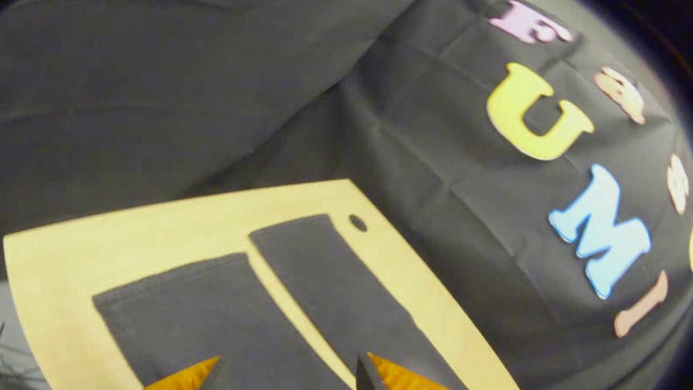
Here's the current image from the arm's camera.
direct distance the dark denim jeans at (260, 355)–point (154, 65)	86 centimeters
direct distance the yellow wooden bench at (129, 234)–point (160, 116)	63 centimeters
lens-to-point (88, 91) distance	44 centimeters
